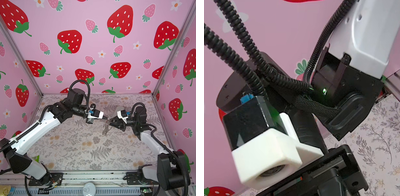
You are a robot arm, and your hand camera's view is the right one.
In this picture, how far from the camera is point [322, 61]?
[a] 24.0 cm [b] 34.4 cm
[a] 24.0 cm
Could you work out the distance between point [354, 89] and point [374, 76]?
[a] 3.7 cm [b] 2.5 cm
[b] 2.5 cm
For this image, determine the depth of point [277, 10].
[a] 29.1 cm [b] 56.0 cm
[b] 56.0 cm
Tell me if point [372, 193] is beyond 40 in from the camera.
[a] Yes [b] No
[b] No
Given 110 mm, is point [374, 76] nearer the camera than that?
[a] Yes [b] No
[b] No
